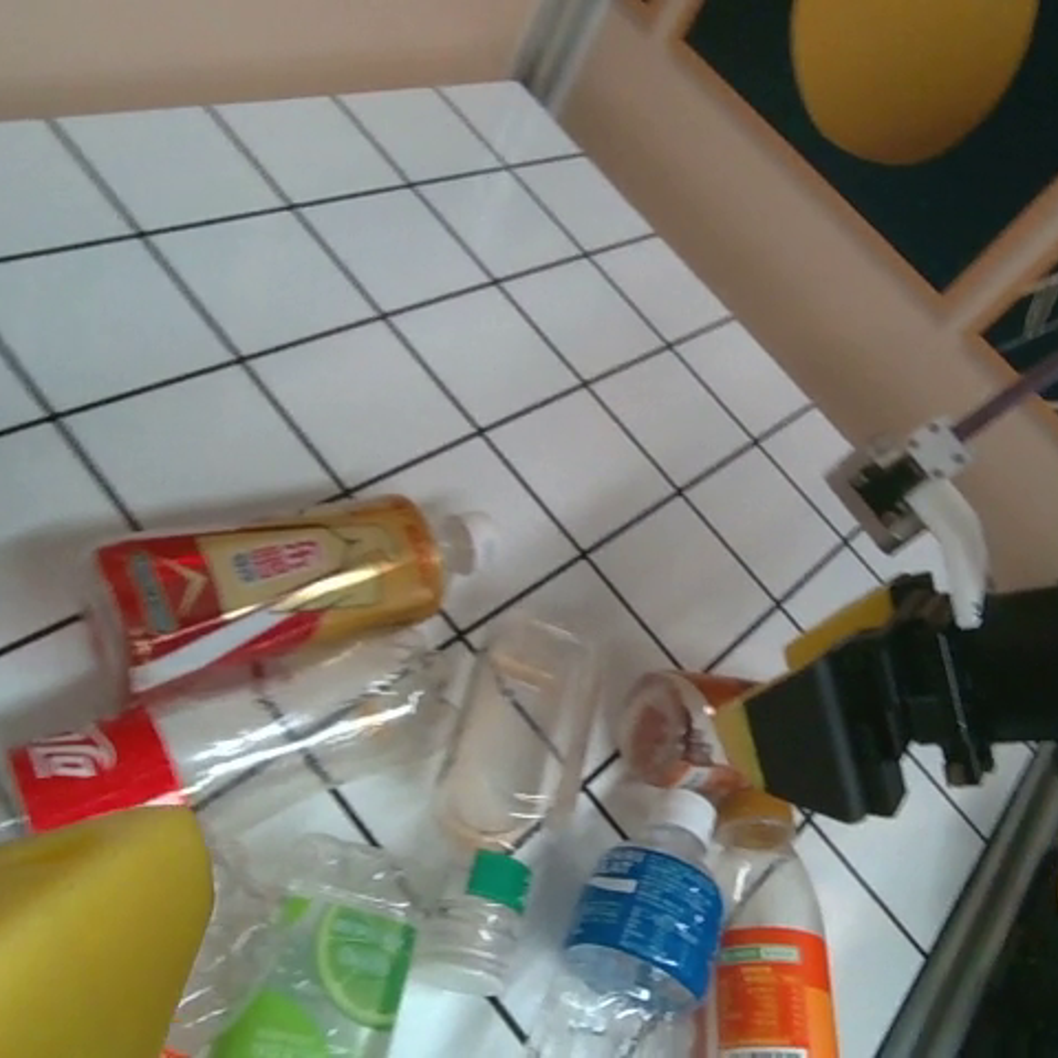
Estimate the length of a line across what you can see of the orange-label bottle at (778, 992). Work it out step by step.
True size: about 4.9 cm
Endpoints: (717, 992), (829, 992)
Size in pixels = 829 - 717 = 112 px
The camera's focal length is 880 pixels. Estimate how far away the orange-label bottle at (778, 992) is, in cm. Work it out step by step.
Distance = focal length * true size / size in pixels = 880 * 4.9 / 112 = 38.5 cm
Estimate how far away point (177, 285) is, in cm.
49.2
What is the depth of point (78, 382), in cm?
43.3
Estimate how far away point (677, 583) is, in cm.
54.6
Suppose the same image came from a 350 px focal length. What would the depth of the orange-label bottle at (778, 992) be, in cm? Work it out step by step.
Distance = focal length * true size / size in pixels = 350 * 4.9 / 112 = 15.3 cm
